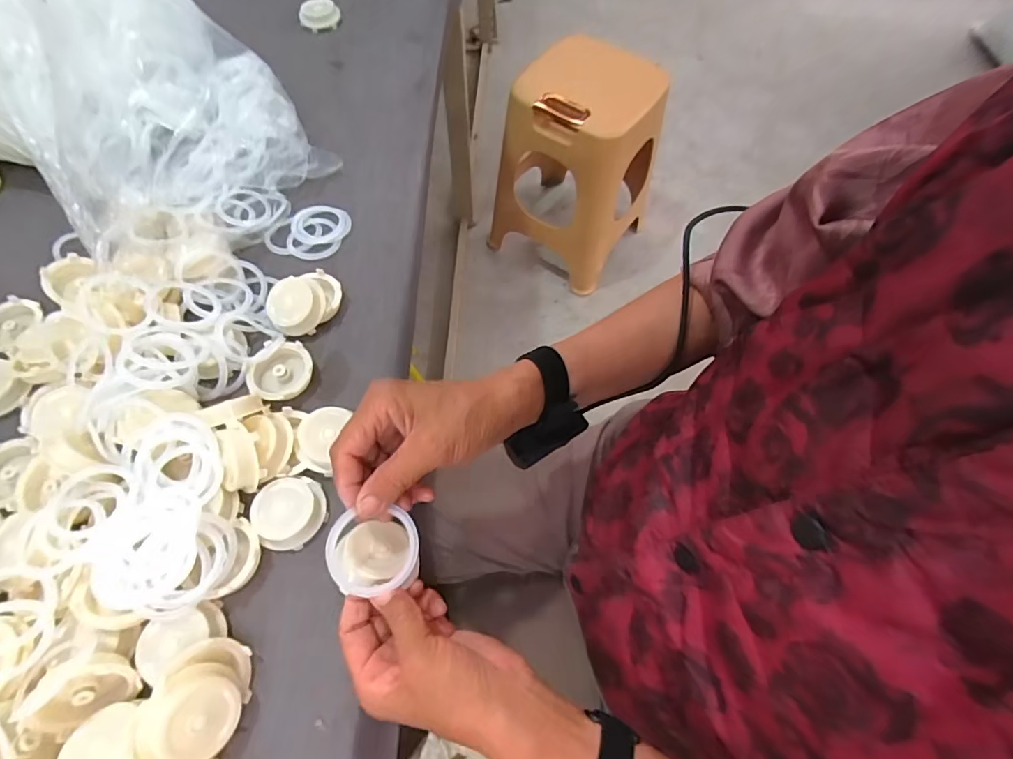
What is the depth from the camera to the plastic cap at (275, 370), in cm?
44.9
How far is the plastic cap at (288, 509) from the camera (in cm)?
39.2
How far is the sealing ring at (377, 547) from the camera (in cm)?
31.2
